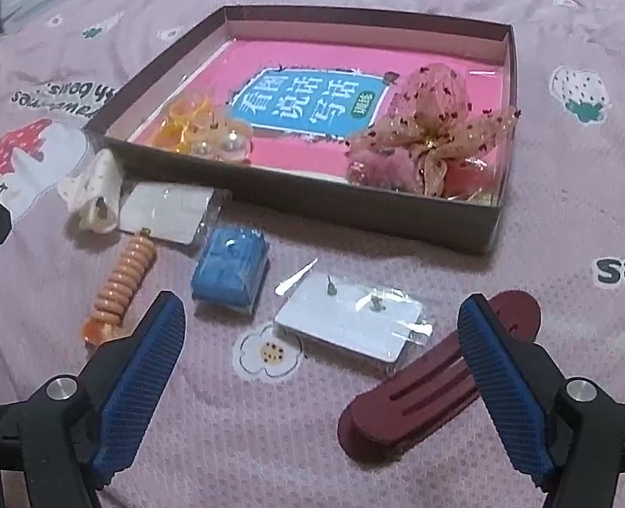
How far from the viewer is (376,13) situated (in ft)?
1.188

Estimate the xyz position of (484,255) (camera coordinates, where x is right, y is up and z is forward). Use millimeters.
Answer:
(95, -3, 231)

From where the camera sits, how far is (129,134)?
345 mm

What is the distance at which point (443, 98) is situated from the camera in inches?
10.25

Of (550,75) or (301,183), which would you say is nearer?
(301,183)

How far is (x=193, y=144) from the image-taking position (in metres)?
0.293

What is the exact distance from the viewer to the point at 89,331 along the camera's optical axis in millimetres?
221

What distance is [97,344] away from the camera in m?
0.217

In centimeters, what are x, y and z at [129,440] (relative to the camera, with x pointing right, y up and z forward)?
(-3.8, -4.0, 8.0)

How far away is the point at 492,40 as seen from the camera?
334 millimetres

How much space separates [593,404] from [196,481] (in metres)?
0.162

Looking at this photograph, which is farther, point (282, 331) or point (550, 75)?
point (550, 75)

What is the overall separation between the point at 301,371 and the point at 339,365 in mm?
18

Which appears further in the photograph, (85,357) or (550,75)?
(550,75)

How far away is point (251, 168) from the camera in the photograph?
246 millimetres

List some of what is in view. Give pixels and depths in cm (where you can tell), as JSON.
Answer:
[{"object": "sheer pink bow", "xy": [426, 126], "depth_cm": 26.9}, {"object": "maroon hair clip", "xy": [418, 398], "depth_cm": 17.8}, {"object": "earring card", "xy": [351, 316], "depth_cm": 21.0}, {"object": "shallow dark box", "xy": [326, 199], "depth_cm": 24.4}, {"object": "orange spiral hair tie", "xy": [122, 280]}]

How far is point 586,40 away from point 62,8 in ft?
2.616

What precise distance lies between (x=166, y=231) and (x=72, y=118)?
0.726 feet
